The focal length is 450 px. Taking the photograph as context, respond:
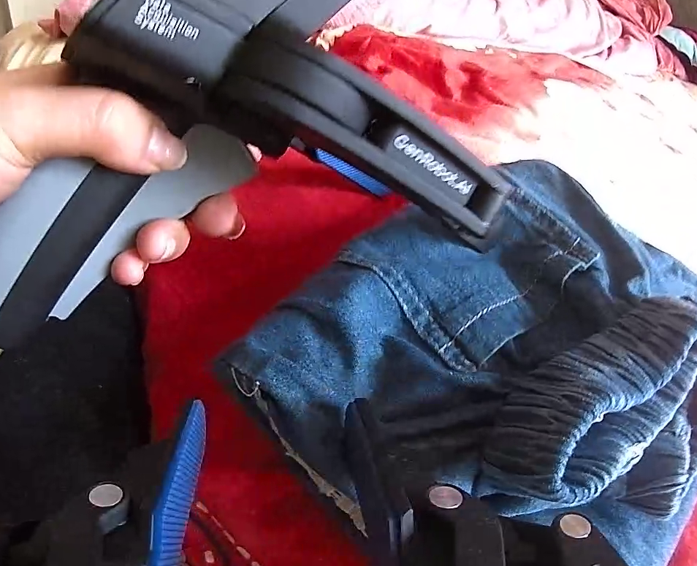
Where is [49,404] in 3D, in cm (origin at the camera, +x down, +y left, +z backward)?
(5.2, 12.5, -15.4)

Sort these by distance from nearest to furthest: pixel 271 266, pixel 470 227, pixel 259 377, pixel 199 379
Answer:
pixel 470 227
pixel 259 377
pixel 199 379
pixel 271 266

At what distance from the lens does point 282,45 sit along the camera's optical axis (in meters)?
0.09

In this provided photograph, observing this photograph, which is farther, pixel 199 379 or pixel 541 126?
pixel 541 126

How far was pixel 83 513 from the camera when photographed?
0.201 feet

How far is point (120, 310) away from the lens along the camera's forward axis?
20.5cm

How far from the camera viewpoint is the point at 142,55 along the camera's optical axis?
3.46 inches

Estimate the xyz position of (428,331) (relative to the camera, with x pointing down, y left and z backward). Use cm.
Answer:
(1.6, -2.7, -15.1)

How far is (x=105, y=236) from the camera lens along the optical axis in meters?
0.13

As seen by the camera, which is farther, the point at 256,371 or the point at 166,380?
the point at 166,380

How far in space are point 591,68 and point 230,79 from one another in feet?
2.57

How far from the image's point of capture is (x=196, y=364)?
0.602 feet

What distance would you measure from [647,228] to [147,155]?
1.019ft

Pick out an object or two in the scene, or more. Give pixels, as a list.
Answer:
- dark elastic waistband (600,374)

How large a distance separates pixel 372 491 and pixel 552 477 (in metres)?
0.06

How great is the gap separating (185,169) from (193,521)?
0.460ft

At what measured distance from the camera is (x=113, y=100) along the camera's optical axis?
10.0 centimetres

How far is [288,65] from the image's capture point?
9.4cm
